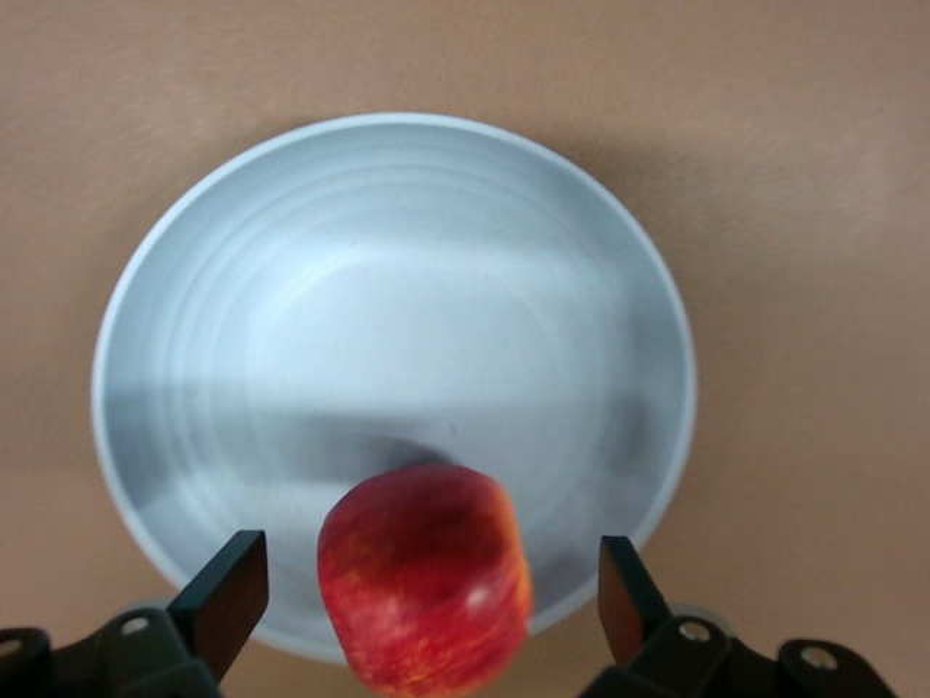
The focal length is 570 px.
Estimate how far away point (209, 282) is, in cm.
18.1
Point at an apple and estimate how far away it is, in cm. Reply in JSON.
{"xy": [422, 563], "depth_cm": 16.0}
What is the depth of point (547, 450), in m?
0.220
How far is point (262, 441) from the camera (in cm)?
20.8
